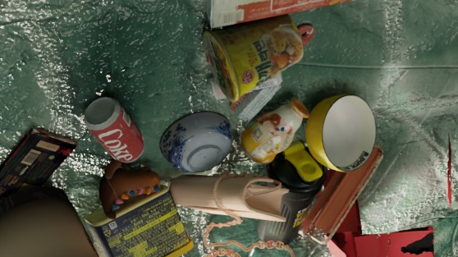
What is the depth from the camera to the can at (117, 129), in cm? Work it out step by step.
Opposite edges: (92, 101), (137, 158)
Actual size across the view ≈ 9.9 cm
Apparent size = √((137 − 92)² + (158 − 101)²) = 73 px
Focal length ≈ 750 px
Distance = focal length × actual size / apparent size = 750 × 9.9 / 73 = 101.7 cm
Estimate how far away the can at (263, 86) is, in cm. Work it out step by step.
Opposite edges: (211, 88), (280, 84)
Actual size across the view ≈ 9.5 cm
Apparent size = √((280 − 211)² + (88 − 84)²) = 69 px
Distance = focal length × actual size / apparent size = 750 × 9.5 / 69 = 103.3 cm
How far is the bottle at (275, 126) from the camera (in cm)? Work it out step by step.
Opposite edges: (247, 155), (303, 104)
Actual size across the view ≈ 11.4 cm
Apparent size = √((303 − 247)² + (155 − 104)²) = 76 px
Distance = focal length × actual size / apparent size = 750 × 11.4 / 76 = 112.5 cm
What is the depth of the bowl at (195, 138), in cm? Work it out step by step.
Opposite edges: (159, 141), (233, 141)
Actual size across the view ≈ 10.9 cm
Apparent size = 233 − 159 = 74 px
Distance = focal length × actual size / apparent size = 750 × 10.9 / 74 = 110.5 cm
